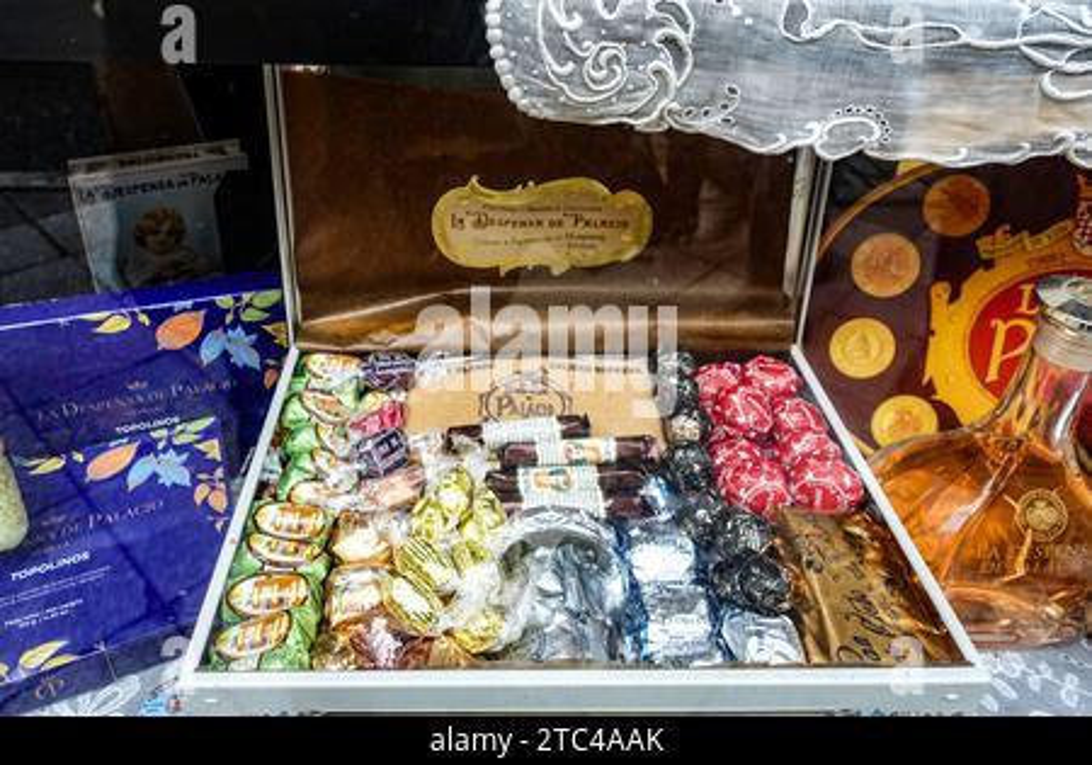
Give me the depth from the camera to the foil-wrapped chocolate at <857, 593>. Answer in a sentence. It's about 680mm away.
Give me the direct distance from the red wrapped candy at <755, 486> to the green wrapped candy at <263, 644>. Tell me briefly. Around 287mm.
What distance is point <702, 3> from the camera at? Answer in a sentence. It's about 516mm away.
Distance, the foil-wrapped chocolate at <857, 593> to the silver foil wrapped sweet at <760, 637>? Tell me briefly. About 60mm.
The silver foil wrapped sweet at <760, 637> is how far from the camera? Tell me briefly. Somewhere near 661mm.
